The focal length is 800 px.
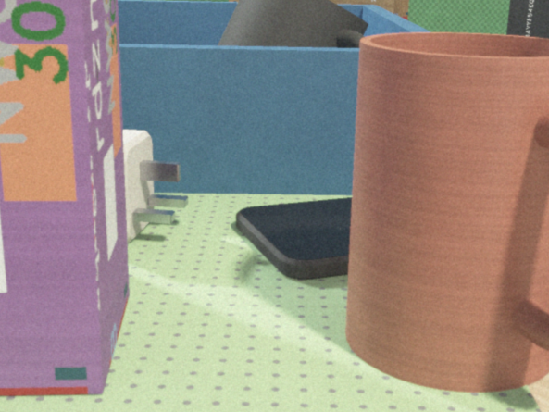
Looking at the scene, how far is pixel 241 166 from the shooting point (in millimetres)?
418

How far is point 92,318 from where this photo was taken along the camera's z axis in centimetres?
22.2

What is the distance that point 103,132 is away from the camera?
23.1 centimetres

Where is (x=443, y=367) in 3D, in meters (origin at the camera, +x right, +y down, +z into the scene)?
(0.049, 0.047, 0.233)

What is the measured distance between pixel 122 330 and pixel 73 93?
96mm

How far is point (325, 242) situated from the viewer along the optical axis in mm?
331

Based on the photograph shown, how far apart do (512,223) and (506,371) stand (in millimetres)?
46

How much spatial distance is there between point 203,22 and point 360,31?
0.271 metres

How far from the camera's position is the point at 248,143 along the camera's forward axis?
0.414 metres

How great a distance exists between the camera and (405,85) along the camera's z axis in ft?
0.713

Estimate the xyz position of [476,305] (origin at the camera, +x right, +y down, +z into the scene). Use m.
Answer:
(0.057, 0.028, 0.226)

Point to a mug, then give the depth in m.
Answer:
(483, 209), 0.218 m

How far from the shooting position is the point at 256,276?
316 mm

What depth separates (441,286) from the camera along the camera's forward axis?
226 mm
